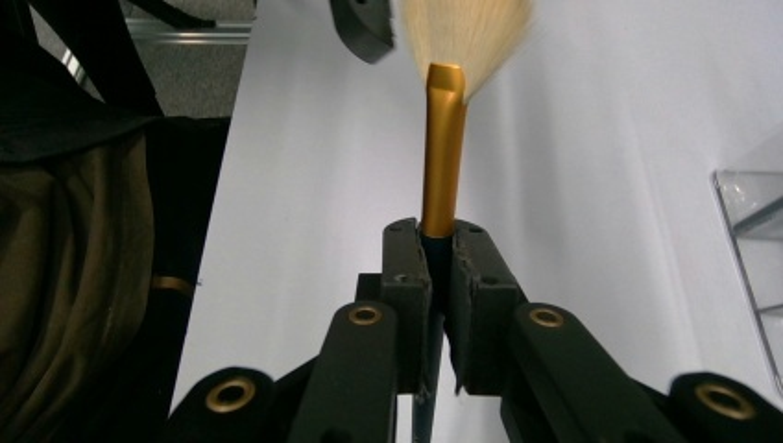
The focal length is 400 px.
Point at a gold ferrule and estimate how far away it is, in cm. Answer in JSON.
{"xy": [447, 107], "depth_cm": 8.1}
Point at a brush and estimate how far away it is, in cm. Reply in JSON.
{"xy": [466, 32], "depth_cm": 7.8}
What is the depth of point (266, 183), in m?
0.238
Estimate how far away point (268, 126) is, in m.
0.255
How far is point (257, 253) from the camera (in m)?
0.220
